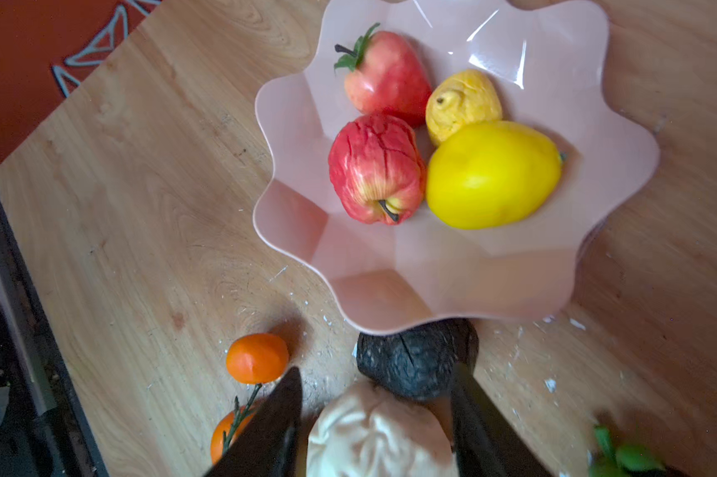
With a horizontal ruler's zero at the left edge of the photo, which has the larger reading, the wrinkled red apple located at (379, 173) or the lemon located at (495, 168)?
The lemon.
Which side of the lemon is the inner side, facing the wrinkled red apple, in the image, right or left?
Left.
